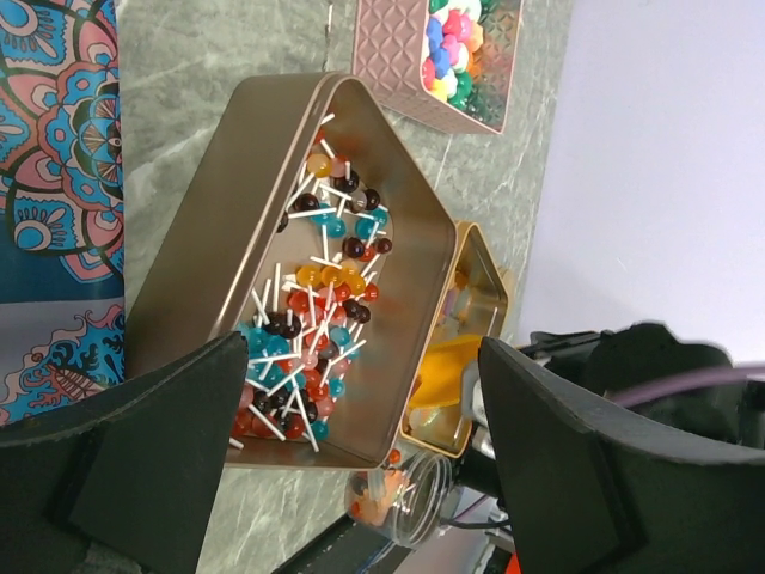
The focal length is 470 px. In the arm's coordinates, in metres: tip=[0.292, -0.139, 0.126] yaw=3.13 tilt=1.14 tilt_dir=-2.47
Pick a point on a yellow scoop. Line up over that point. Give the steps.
Yellow scoop: pixel (439, 379)
Where the gripper would land: (222, 311)
Gap right in the image ≈ 0.242 m
Gap up in the image ≈ -0.132 m
Image right, in the arm's axes = (cos(yaw), sin(yaw)) = (cos(3.13), sin(3.13)) = (-1.000, 0.012)
Image up, in the arm's axes = (-sin(yaw), cos(yaw)) = (-0.012, -1.000)
Move = gap right × image right + gap up × image up = 0.242 × (-1.000, 0.012) + (-0.132) × (-0.012, -1.000) = (-0.240, 0.135) m
Goal = tip + move = (0.292, -0.139) + (-0.240, 0.135) = (0.052, -0.004) m
Length of the move = √((-0.240)² + 0.135²) = 0.275 m
Already lined up (within 0.02 m)? 0.275 ≥ 0.02, so no
